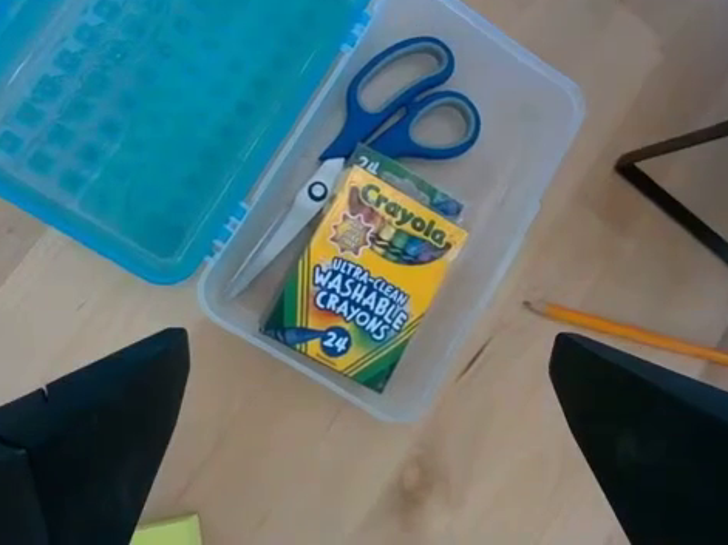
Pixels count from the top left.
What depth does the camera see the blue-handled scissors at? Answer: Roughly 29.0cm
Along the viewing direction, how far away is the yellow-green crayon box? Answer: Roughly 25.6cm
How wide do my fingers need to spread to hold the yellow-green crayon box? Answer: Roughly 7.1cm
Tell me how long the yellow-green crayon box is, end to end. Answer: Roughly 11.9cm
